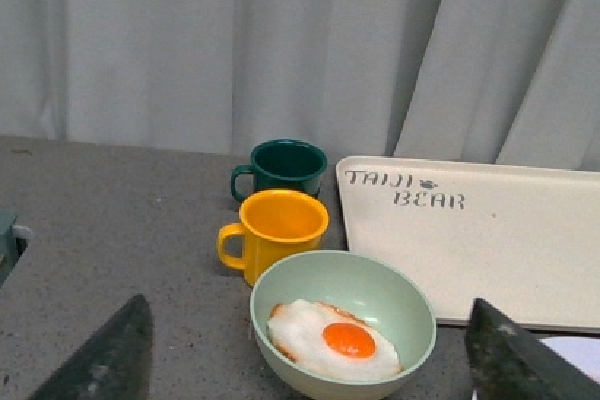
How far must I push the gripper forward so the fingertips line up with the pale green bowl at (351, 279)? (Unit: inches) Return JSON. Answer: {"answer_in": 12.0}
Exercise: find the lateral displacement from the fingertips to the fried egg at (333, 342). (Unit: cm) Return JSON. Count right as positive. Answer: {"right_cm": 5.4}
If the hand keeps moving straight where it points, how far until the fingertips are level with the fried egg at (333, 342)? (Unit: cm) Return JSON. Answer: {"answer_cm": 24.8}
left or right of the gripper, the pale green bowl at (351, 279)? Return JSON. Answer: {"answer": "right"}
